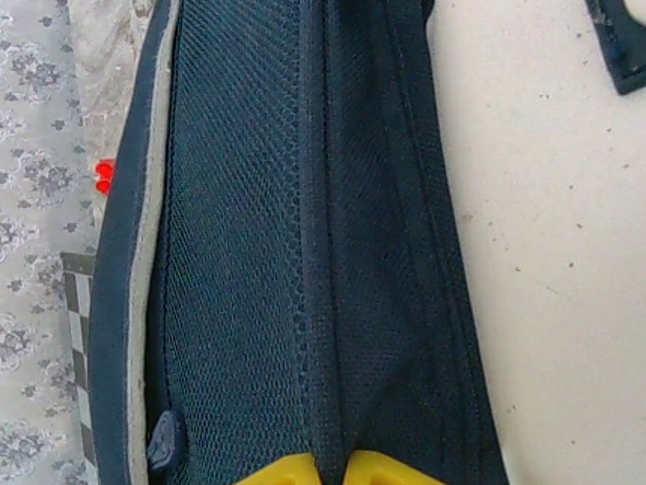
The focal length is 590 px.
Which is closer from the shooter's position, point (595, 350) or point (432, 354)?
point (595, 350)

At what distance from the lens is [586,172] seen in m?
0.083

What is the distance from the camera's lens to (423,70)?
0.362 feet

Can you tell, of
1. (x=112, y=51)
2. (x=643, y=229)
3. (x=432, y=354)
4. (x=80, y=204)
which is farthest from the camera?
(x=80, y=204)

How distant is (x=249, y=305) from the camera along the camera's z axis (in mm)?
110

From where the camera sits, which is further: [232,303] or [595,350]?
[232,303]

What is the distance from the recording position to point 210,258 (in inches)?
4.88

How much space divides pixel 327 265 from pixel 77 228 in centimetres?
62.2

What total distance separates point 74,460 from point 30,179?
1.009 feet

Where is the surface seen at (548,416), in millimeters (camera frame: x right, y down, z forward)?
(34, 26, 87)

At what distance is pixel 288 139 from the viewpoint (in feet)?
0.332

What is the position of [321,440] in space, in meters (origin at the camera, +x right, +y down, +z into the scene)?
(0.000, 0.029, 0.085)

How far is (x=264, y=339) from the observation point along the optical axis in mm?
105

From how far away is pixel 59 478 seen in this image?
0.623m

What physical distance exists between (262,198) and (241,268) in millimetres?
15

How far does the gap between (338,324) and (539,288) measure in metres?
0.031

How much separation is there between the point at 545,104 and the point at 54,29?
686 millimetres

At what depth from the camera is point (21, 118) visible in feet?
2.053

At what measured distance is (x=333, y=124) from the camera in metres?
0.098

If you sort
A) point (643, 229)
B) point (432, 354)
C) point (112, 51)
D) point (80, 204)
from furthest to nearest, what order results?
point (80, 204)
point (112, 51)
point (432, 354)
point (643, 229)

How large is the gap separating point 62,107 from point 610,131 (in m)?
0.670

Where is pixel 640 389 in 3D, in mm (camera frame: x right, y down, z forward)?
(42, 20, 77)

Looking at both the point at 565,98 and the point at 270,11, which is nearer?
the point at 565,98
